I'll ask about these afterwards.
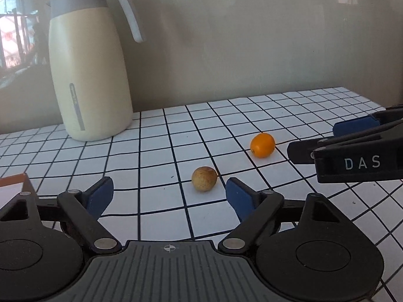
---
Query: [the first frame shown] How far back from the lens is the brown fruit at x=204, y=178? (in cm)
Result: 22
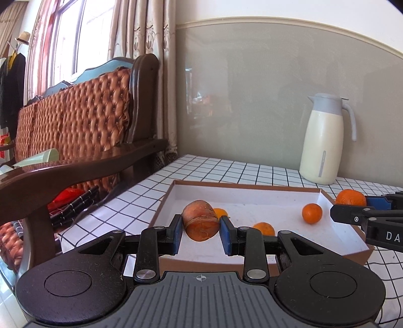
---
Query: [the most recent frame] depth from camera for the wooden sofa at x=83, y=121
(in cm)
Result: 66
